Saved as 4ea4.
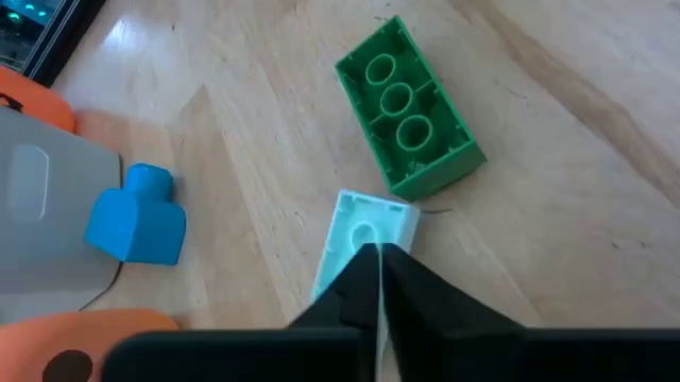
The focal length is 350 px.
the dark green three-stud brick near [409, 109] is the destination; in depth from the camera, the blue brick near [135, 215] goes closer
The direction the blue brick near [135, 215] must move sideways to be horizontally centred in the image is right.
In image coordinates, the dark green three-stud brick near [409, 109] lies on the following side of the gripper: right.
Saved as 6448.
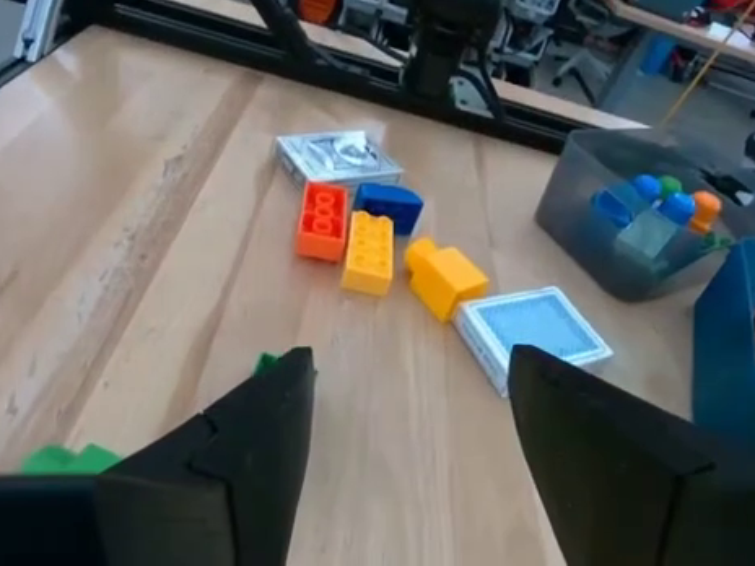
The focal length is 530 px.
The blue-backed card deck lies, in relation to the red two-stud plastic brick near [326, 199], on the right side of it in the image.
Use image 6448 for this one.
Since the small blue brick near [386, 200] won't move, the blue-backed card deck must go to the left in the image to meet it.
